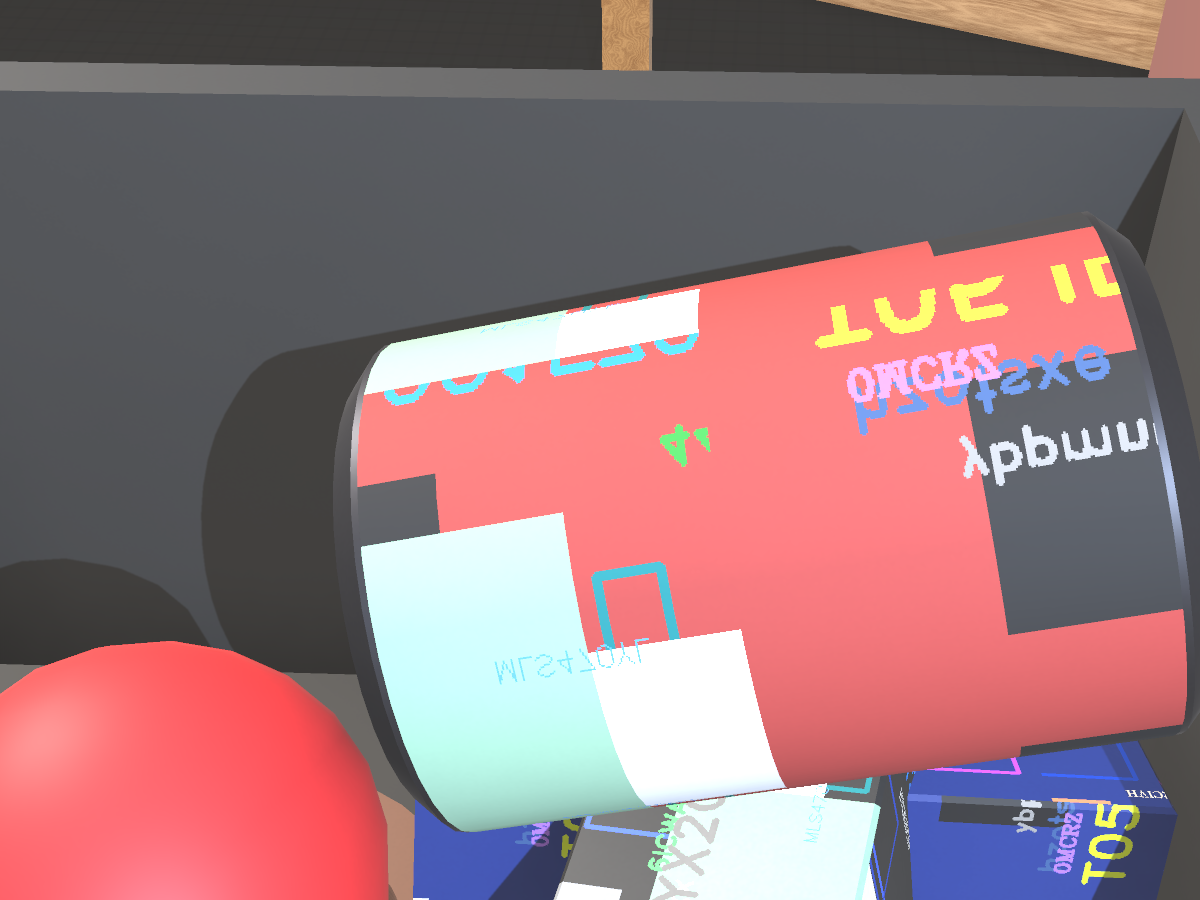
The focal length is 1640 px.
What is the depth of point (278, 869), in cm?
18.5
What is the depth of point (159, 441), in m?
0.374
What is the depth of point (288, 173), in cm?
32.5
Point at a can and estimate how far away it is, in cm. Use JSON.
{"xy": [776, 530], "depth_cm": 20.3}
